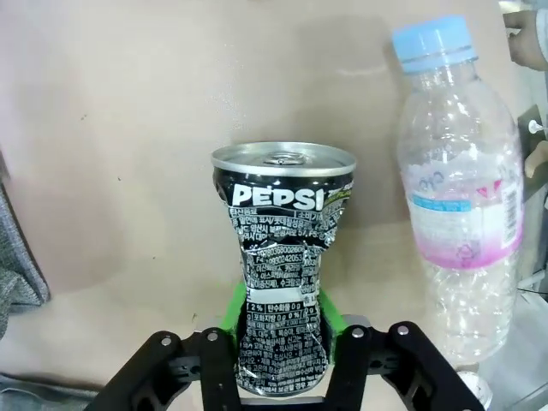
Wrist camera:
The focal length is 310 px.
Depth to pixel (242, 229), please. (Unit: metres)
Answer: I'd estimate 0.097 m.
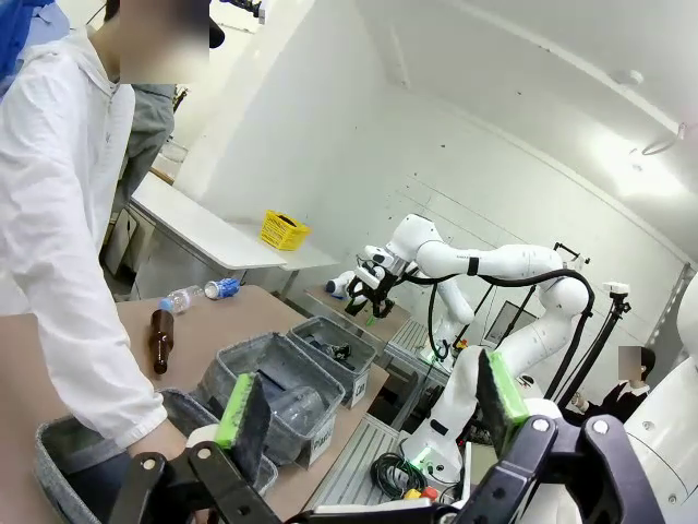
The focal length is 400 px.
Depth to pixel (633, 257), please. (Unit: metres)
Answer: I'd estimate 2.728 m.
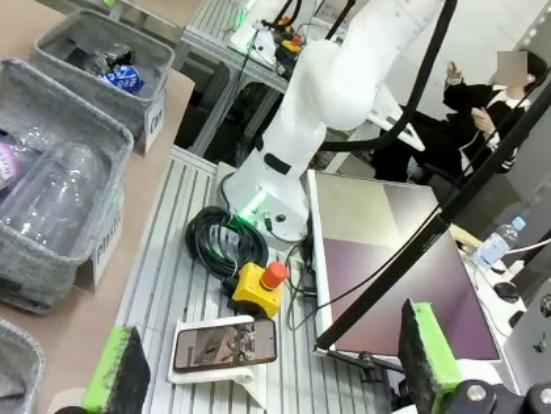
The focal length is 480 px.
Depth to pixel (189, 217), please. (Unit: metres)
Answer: I'd estimate 0.907 m.
